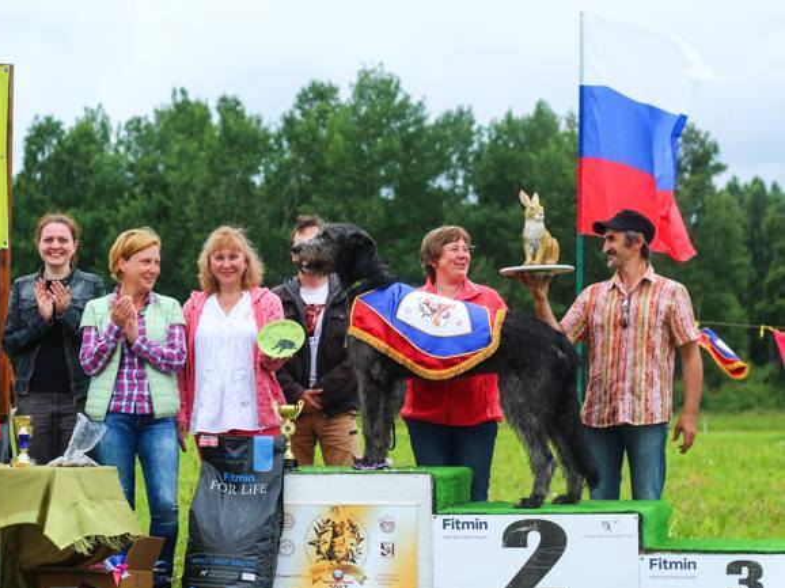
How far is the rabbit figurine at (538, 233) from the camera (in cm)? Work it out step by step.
Edge pixels: (536, 192), (542, 264)
Actual size ≈ 34.7 cm
Size in the image = √((542 − 536)² + (264 − 192)²) = 72 px
Focal length ≈ 2320 px
Distance from the camera = focal length × actual size / size in the image = 2320 × 34.7 / 72 = 1118.1 cm
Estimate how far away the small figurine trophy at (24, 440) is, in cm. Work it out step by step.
Edge pixels: (22, 414), (23, 466)
Actual size ≈ 23.0 cm
Size in the image = √((23 − 22)² + (466 − 414)²) = 52 px
Distance from the camera = focal length × actual size / size in the image = 2320 × 23.0 / 52 = 1026.2 cm
